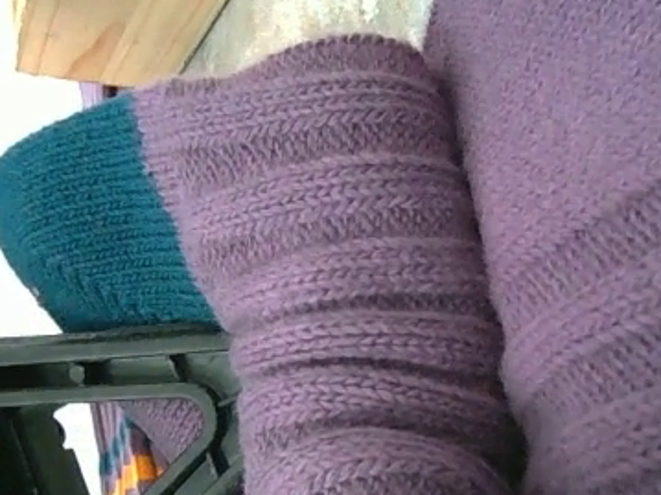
Q1. Figure out whether the spot at pixel (x=378, y=267) or the spot at pixel (x=137, y=293) is nearer the camera. Reply in plain English.
A1. When the spot at pixel (x=137, y=293) and the spot at pixel (x=378, y=267) are compared by distance to the camera, the closer is the spot at pixel (x=378, y=267).

Q2. What's the distance to the spot at pixel (x=361, y=359) from the camera position? Reply in plain English.
A2. The spot at pixel (x=361, y=359) appears at a camera distance of 8.0 cm.

Q3. What's the camera depth reading for the spot at pixel (x=361, y=230)? Reply in plain English.
A3. From where the picture was taken, the spot at pixel (x=361, y=230) is about 8.6 cm away.

Q4. What's the range from the camera to the spot at pixel (x=523, y=127)? Reply in plain English.
A4. The z-distance from the camera to the spot at pixel (x=523, y=127) is 8.7 cm.

